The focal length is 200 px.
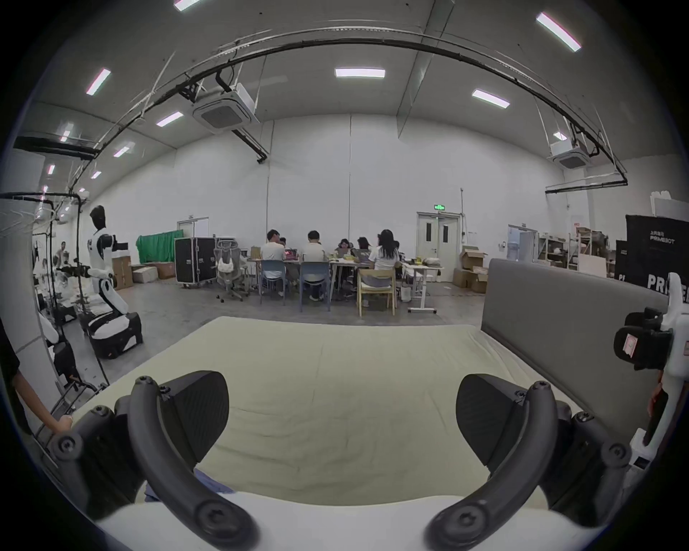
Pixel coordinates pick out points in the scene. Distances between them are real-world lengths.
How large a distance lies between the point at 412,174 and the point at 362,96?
2908 mm

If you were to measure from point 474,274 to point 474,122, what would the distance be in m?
5.26

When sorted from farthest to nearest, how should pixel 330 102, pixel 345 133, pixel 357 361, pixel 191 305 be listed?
pixel 345 133 > pixel 330 102 > pixel 191 305 > pixel 357 361

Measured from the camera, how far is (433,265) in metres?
3.17

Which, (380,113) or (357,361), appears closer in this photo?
(357,361)

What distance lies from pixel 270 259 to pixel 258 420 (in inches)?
123.71

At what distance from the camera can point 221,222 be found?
6.12 meters

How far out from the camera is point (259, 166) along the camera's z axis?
576.3 centimetres

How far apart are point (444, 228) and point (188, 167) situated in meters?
9.81

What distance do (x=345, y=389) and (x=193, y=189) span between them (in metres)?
8.62

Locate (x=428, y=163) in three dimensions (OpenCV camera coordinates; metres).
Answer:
(2.687, -3.634, 5.571)

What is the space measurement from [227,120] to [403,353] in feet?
13.75

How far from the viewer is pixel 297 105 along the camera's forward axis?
15.760ft

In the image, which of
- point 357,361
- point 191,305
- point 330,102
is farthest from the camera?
point 330,102

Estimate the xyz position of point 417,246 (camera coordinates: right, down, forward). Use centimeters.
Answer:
(225.8, -95.5, 609.5)

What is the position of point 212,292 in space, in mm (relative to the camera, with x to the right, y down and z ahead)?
(-3098, 370, 4136)

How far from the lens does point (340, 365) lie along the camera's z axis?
906mm

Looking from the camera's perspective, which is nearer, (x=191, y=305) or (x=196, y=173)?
(x=191, y=305)

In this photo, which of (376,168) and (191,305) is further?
(376,168)

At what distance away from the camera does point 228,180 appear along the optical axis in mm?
5857

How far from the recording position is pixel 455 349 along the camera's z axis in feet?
3.30

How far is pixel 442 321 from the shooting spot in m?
2.81

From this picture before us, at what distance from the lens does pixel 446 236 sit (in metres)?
6.04
